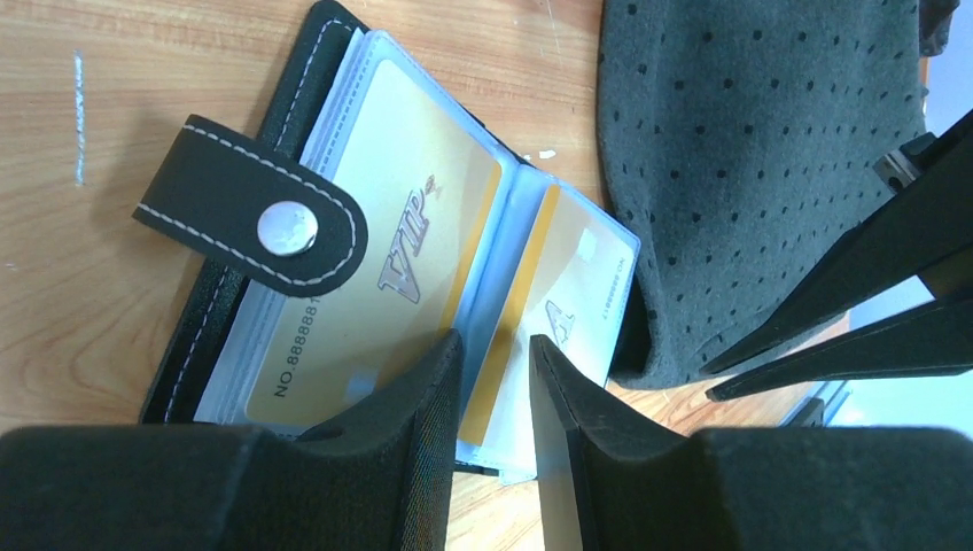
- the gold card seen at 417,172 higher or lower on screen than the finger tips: higher
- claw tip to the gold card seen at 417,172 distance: 5.5 centimetres
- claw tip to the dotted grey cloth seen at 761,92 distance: 17.7 centimetres
